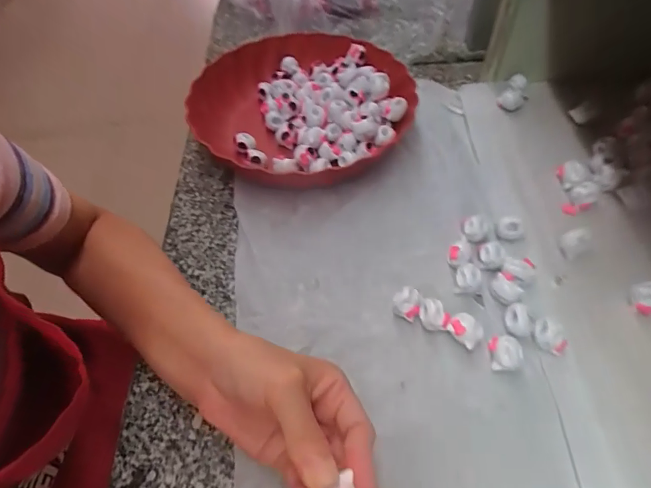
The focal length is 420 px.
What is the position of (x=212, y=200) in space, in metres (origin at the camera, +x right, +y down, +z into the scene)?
(-0.117, -0.045, 0.441)

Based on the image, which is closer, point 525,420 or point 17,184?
point 17,184

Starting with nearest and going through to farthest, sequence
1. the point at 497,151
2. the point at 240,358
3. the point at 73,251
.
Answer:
the point at 240,358
the point at 73,251
the point at 497,151

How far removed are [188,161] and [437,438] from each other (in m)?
0.373

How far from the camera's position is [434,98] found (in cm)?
51.3

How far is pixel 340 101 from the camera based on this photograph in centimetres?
46.8

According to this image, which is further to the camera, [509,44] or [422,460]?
[509,44]

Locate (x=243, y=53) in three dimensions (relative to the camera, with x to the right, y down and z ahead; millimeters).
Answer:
(-102, -235, 523)

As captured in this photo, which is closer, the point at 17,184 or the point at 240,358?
the point at 240,358

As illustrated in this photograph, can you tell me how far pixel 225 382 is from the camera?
0.238m

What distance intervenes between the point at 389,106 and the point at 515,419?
324mm

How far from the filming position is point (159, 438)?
1.005 feet

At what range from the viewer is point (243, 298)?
0.370 metres

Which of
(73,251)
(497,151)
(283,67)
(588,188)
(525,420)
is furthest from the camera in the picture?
(283,67)

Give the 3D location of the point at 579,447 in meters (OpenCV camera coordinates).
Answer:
(0.174, 0.139, 0.290)

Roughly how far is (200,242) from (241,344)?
183mm

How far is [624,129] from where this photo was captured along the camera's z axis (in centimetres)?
43.7

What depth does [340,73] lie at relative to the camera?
1.734 feet

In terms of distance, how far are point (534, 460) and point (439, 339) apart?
0.101 metres

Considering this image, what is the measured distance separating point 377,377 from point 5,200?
276 millimetres

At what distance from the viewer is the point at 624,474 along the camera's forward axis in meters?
0.275

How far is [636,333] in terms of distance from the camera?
0.321 metres

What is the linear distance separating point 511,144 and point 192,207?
347 mm
